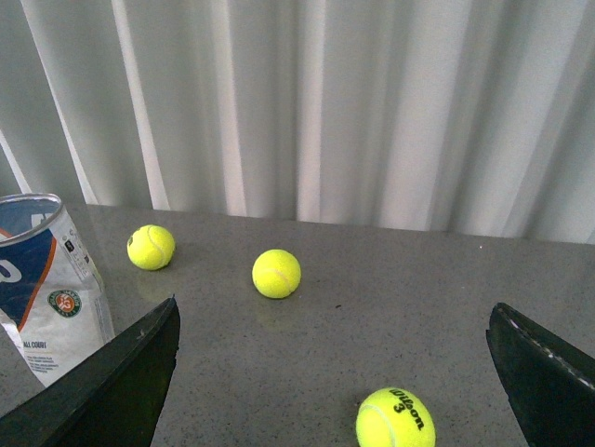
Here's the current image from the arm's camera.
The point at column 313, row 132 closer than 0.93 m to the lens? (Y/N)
Y
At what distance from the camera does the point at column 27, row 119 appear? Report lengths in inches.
Looks like 27 in.
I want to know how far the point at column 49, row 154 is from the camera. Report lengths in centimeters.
Somewhere near 71 cm.
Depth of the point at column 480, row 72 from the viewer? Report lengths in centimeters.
The camera is 56 cm from the point at column 480, row 72.
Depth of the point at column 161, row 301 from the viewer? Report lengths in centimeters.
52 cm from the camera.
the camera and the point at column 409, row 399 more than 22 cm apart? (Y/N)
Y
